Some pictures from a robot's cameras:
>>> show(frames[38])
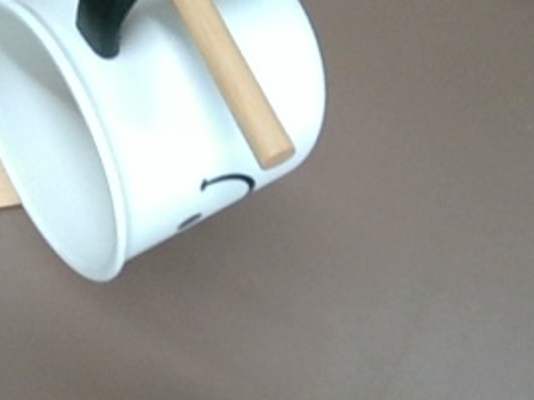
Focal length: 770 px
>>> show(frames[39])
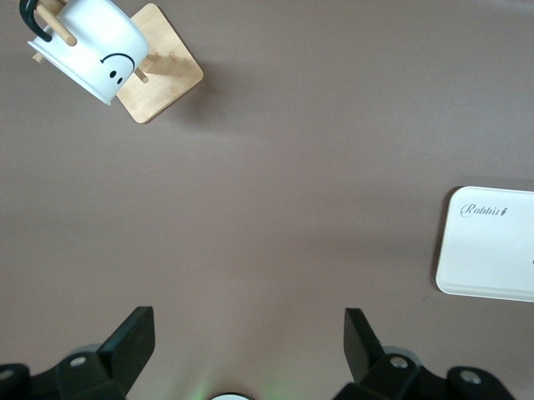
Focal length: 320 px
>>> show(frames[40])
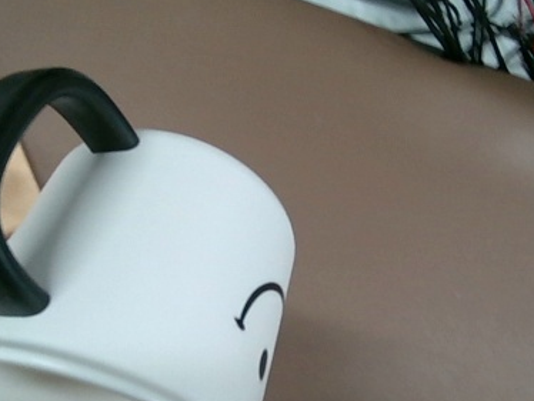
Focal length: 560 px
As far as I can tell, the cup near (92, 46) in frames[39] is 33.3 centimeters from the camera.
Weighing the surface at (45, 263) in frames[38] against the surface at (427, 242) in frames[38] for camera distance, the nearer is the surface at (45, 263) in frames[38].
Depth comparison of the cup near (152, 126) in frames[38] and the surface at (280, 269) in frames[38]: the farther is the surface at (280, 269) in frames[38].
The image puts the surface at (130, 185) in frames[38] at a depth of 21.4 centimeters.
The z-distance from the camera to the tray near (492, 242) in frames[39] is 63.6 centimeters.
